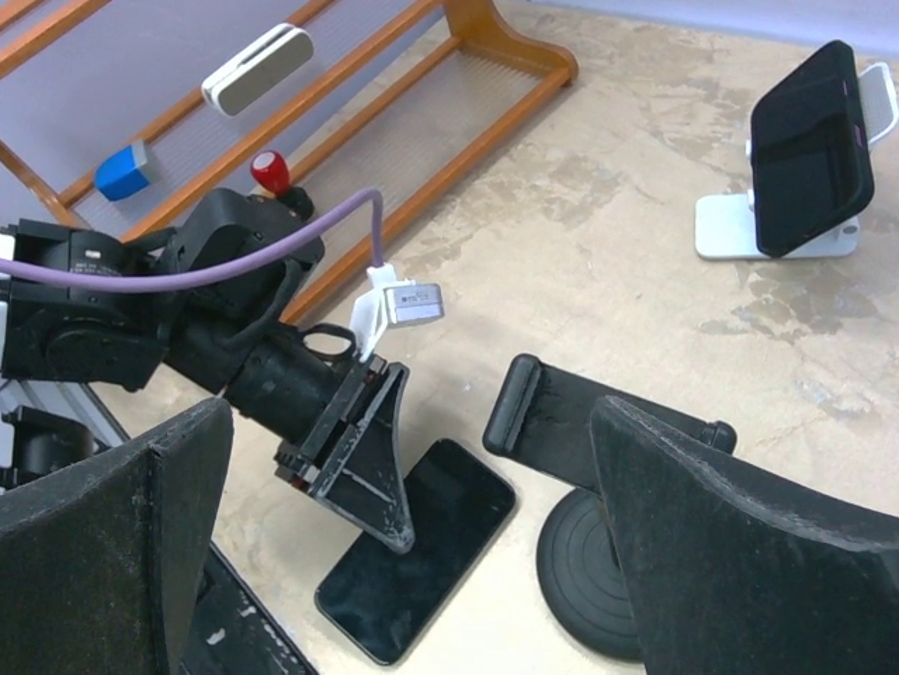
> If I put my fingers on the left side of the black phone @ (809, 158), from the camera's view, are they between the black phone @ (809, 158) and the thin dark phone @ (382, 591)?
Yes.
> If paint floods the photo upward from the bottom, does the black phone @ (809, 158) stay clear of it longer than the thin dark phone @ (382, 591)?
Yes.
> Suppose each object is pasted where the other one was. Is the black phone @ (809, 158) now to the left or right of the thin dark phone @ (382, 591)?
Left.
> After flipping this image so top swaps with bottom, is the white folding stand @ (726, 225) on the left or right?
Right.
